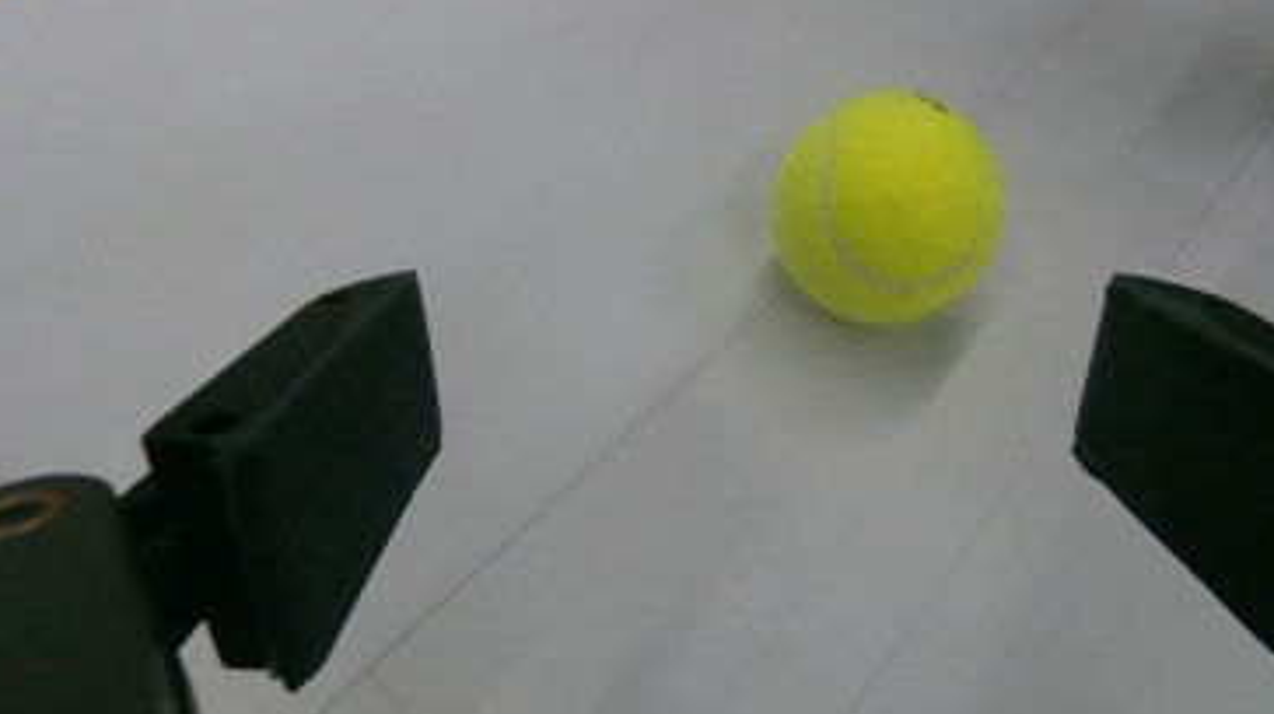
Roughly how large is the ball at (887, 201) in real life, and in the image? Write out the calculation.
True size ≈ 6.3 cm
Edge pixels: (887, 92), (887, 323)
Size in pixels = 323 − 92 = 231 px
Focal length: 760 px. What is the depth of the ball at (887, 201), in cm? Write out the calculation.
Depth = focal length × true size ÷ size in pixels = 760 × 6.3 ÷ 231 = 20.7 cm
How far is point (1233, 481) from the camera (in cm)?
7.5
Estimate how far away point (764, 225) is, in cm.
26.4
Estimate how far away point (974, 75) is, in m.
0.319
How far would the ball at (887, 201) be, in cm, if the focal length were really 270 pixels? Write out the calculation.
Depth = focal length × true size ÷ size in pixels = 270 × 6.3 ÷ 231 = 7.4 cm
